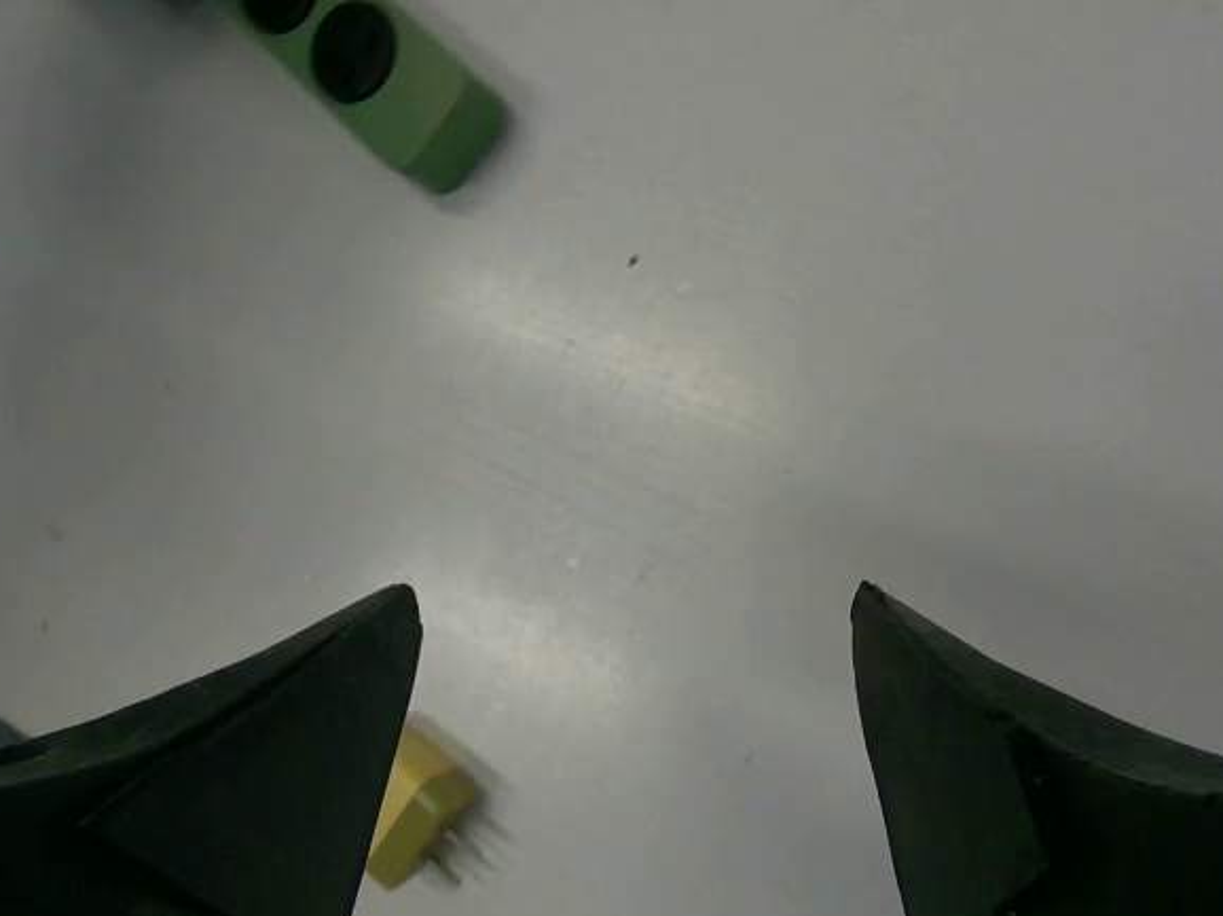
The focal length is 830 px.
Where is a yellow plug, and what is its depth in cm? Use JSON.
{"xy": [428, 792], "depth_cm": 28.5}
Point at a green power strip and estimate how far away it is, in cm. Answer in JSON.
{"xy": [386, 79], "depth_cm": 29.8}
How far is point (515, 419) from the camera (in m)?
0.314
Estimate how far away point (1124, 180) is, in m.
0.273
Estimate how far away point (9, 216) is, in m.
0.374
